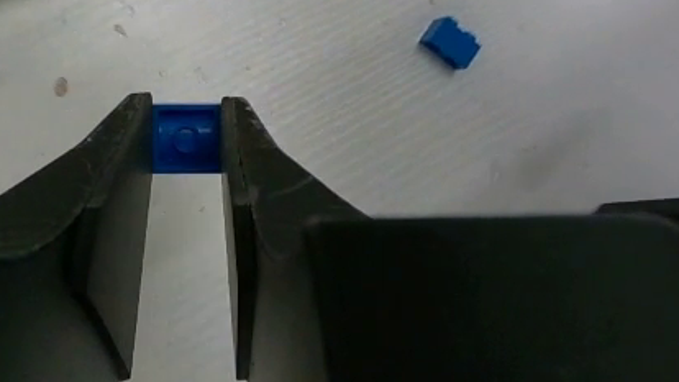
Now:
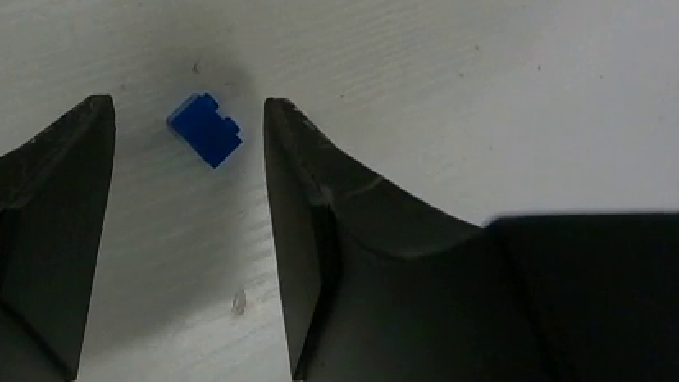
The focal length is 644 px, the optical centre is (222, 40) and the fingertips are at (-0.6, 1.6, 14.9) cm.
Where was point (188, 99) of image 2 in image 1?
[434, 23]
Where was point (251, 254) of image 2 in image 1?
[498, 132]
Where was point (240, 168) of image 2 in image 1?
[480, 67]
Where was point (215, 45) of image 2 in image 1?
out of view
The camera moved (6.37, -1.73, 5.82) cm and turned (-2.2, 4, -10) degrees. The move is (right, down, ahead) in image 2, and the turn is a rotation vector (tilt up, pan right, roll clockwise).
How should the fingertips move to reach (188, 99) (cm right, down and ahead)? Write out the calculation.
Same point in image 1: (434, 23)
Lens distortion: small
With the camera's turn undone = (434, 23) rotated by (2.2, -4, 10) degrees = (387, 31)
Disparity in x = 387 − 188 = 199 px
Pixels from centre = 387 − 222 = 165 px
Depth = (focal length × move right − pixels from centre × move ahead) / disparity = (644 × 6.37 − 165 × 5.82) / 199 = (4102.28 − 960.3) / 199 = 3141.98 / 199 = 15.8 cm
Right of the camera = (x − centre x) × depth / focal length = (188 − 222) × 15.8 / 644 = -0.8 cm
Down from the camera = (y − centre y) × depth / focal length = (99 − 40) × 15.8 / 644 = 1.4 cm
From the fingertips = (right, down, depth) − fingertips = (-0.8, 1.4, 15.8) − (-0.6, 1.6, 14.9) = (-0.2, -0.2, 0.9) cm
Would the fingertips close on that exact spot? maybe
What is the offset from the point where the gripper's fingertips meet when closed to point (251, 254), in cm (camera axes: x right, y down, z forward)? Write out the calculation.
Same point in image 1: (498, 132)
Lens distortion: small
With the camera's turn undone = (498, 132) rotated by (2.2, -4, 10) degrees = (428, 146)
Disparity in x = 428 − 251 = 177 px
Pixels from centre = 428 − 222 = 206 px
Depth = (focal length × move right − pixels from centre × move ahead) / disparity = (644 × 6.37 − 206 × 5.82) / 177 = (4102.28 − 1198.92) / 177 = 2903.36 / 177 = 16.4 cm
Right of the camera = (x − centre x) × depth / focal length = (251 − 222) × 16.4 / 644 = 0.7 cm
Down from the camera = (y − centre y) × depth / focal length = (254 − 40) × 16.4 / 644 = 5.4 cm
From the fingertips = (right, down, depth) − fingertips = (0.7, 5.4, 16.4) − (-0.6, 1.6, 14.9) = (1.3, 3.8, 1.5) cm
Would the fingertips close on that exact spot? no
